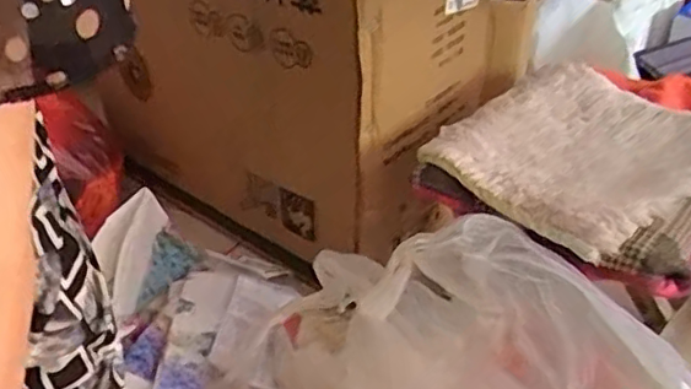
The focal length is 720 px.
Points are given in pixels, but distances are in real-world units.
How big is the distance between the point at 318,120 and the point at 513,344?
315 millimetres

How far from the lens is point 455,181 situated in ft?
2.282

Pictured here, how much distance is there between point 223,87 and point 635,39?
0.867 metres

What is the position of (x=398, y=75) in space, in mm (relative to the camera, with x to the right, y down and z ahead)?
(55, -124, 759)

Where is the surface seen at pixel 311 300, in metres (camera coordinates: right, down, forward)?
(-0.037, 0.114, 0.776)

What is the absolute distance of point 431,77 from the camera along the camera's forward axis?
832 millimetres

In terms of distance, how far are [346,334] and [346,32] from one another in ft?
0.957

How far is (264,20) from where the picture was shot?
30.18 inches

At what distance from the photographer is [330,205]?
0.847 m

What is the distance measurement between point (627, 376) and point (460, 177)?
251mm

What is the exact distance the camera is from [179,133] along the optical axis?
97.9 cm

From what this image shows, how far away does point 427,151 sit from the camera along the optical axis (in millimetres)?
733

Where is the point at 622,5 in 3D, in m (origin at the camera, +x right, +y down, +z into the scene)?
(0.552, -0.376, 1.459)

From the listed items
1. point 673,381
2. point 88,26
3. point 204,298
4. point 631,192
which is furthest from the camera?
point 204,298

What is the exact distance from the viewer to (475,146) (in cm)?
72.6

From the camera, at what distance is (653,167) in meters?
0.687

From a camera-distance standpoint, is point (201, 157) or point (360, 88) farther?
point (201, 157)

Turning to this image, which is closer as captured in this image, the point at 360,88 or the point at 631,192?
the point at 631,192

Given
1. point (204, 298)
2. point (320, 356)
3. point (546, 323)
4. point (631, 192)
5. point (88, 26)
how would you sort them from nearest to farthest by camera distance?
point (88, 26)
point (546, 323)
point (631, 192)
point (320, 356)
point (204, 298)

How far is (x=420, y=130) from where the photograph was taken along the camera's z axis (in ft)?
2.755

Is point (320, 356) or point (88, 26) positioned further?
point (320, 356)

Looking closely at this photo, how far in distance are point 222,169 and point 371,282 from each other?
331 mm

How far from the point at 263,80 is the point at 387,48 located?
0.172m
